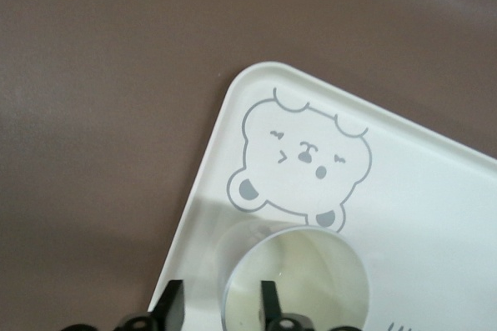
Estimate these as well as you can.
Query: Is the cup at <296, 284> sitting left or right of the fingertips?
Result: Going by the photo, right.
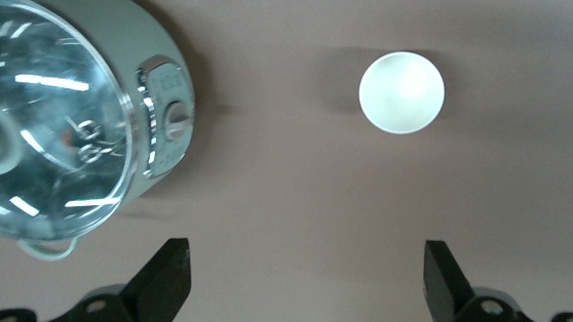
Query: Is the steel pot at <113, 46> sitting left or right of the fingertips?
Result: Going by the photo, left.
